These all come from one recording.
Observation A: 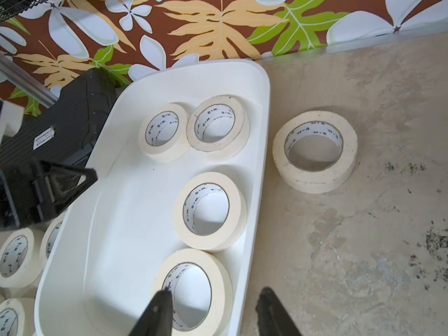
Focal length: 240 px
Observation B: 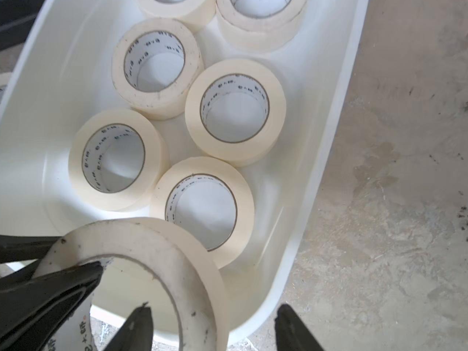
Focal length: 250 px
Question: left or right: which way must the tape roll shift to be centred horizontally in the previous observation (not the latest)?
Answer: left

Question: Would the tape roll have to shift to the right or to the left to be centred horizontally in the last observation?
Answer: right

